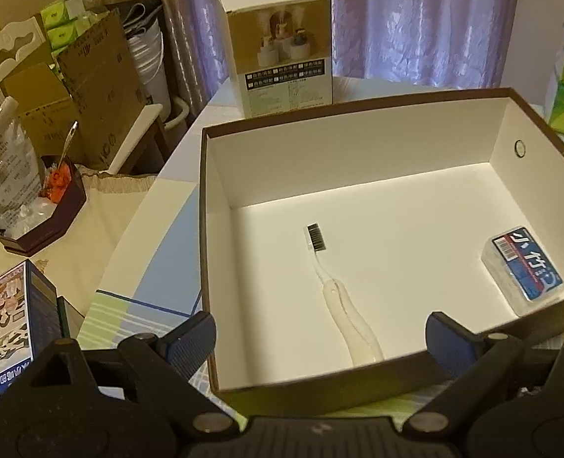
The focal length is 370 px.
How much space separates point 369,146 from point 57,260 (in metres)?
0.784

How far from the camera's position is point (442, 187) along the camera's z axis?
407 mm

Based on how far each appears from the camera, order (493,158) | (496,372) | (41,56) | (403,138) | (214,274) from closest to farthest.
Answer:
1. (496,372)
2. (214,274)
3. (403,138)
4. (493,158)
5. (41,56)

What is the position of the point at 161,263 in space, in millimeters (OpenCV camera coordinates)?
(-134, 38, 395)

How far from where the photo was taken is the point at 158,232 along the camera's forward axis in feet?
1.388

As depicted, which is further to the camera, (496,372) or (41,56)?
(41,56)

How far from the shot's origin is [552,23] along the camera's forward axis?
0.715 m

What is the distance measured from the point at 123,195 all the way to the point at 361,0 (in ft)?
3.538

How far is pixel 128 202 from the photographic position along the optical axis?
0.873 meters

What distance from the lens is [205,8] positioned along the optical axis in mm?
1287

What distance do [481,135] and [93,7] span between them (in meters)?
1.283

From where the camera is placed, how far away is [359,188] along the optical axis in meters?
0.421

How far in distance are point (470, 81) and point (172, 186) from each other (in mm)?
1285

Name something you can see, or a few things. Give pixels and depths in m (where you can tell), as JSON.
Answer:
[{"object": "bag", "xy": [34, 203], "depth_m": 0.838}, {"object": "tall product carton", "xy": [282, 54], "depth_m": 0.441}, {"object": "blue-labelled clear case", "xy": [525, 270]}]

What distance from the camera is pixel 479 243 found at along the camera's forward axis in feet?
1.162

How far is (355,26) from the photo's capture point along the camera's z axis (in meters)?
1.262

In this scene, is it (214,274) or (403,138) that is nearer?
(214,274)

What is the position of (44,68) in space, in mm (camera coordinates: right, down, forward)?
(-654, -422, 776)
